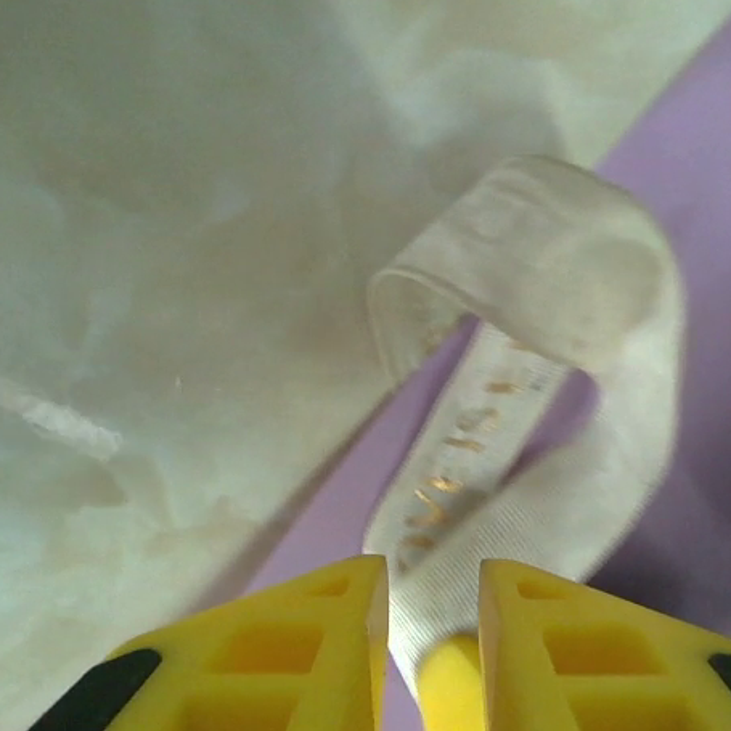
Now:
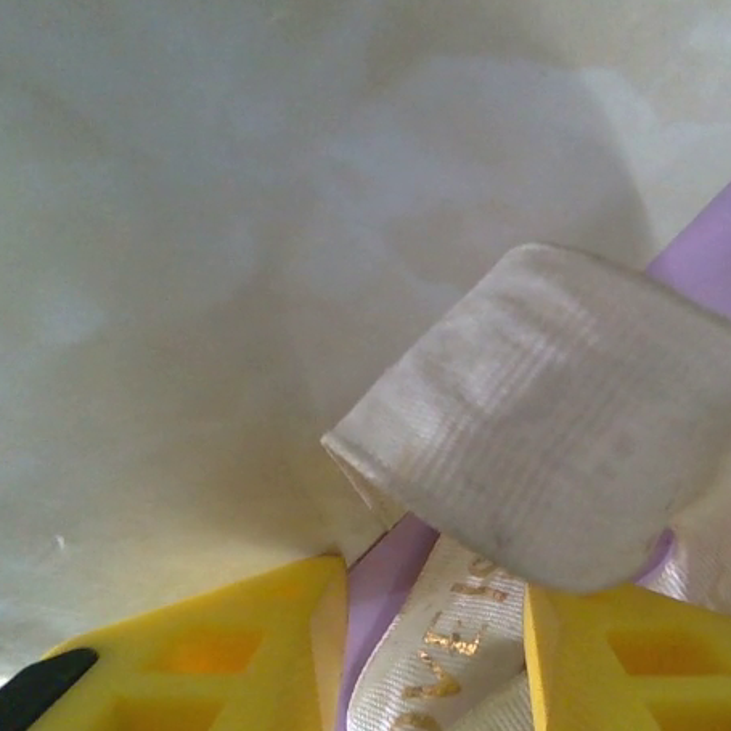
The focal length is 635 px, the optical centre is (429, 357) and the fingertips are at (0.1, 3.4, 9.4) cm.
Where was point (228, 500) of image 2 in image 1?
[297, 355]
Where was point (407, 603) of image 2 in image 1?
[410, 452]
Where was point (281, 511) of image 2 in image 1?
[330, 367]
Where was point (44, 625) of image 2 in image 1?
[149, 459]
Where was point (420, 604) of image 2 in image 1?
[419, 455]
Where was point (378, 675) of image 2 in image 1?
[388, 511]
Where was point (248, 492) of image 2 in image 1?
[311, 349]
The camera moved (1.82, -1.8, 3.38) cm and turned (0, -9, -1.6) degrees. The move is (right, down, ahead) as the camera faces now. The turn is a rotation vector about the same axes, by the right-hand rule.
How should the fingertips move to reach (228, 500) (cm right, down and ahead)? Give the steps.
Match in image 1: (297, 355)
Lens distortion: small
With the camera's turn undone = (297, 355) rotated by (0, 9, 1.6) degrees = (399, 353)
Disparity in x = 399 - 228 = 171 px
Pixels from centre = 399 - 429 = -30 px
Depth = (focal length * move right - pixels from centre * move ahead) / disparity = (635 * 1.82 - (-30) * 3.38) / 171 = (1155.7 - (-101.4)) / 171 = 1257.1 / 171 = 7.4 cm
Right of the camera = (x - centre x) * depth / focal length = (228 - 429) * 7.4 / 635 = -2.3 cm
Down from the camera = (y - centre y) * depth / focal length = (500 - 357) * 7.4 / 635 = 1.7 cm
Offset = (right, down, depth) - fingertips = (-2.3, 1.7, 7.4) - (0.1, 3.4, 9.4) = (-2.4, -1.7, -2.0) cm
If I closed now, would that point be between the fingertips? no
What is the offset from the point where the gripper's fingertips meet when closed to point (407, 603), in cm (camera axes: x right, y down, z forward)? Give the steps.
Match in image 1: (410, 452)
Lens distortion: small
With the camera's turn undone = (410, 452) rotated by (0, 9, 1.6) degrees = (507, 454)
Disparity in y = 454 - 603 = -149 px
Pixels from centre = 454 - 357 = 97 px
Depth = (focal length * move down - pixels from centre * move ahead) / disparity = (635 * (-1.8) - 97 * 3.38) / (-149) = (-1143 - 327.86) / (-149) = -1470.86 / (-149) = 9.9 cm
Right of the camera = (x - centre x) * depth / focal length = (407 - 429) * 9.9 / 635 = -0.3 cm
Down from the camera = (y - centre y) * depth / focal length = (603 - 357) * 9.9 / 635 = 3.8 cm
Offset = (right, down, depth) - fingertips = (-0.3, 3.8, 9.9) - (0.1, 3.4, 9.4) = (-0.4, 0.4, 0.5) cm
If I closed now, would that point be between the fingertips? yes
